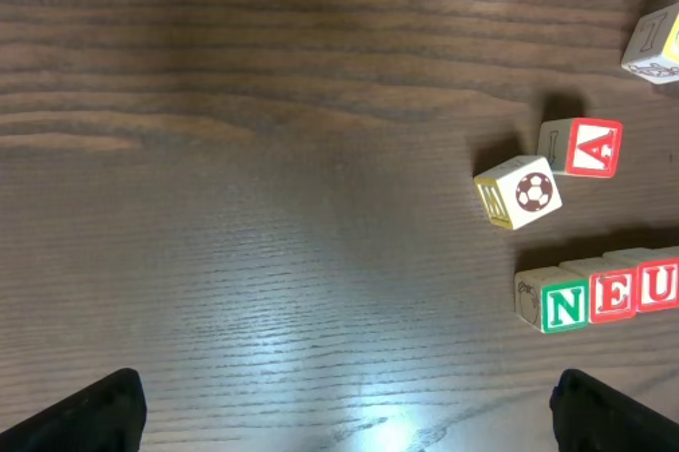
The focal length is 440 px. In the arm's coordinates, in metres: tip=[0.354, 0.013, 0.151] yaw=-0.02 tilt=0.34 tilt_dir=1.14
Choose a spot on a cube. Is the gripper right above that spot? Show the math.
Cube: pixel (676, 39)
Going straight down, the gripper lands at: (302, 259)
Offset right in the picture ≈ 0.195 m
Offset up in the picture ≈ 0.122 m
Picture right, in the arm's axes = (cos(yaw), sin(yaw)) = (cos(-0.02), sin(-0.02)) = (1.000, -0.020)
Picture up, in the arm's axes = (-sin(yaw), cos(yaw)) = (0.020, 1.000)
Move = offset right × picture right + offset up × picture up = 0.195 × (1.000, -0.020) + 0.122 × (0.020, 1.000) = (0.197, 0.118) m
New position = tip + move = (0.354, 0.013) + (0.197, 0.118) = (0.551, 0.131) m
Distance to move = √(0.197² + 0.118²) = 0.230 m
Lined up (within 0.02 m)? 0.230 ≥ 0.02, so no
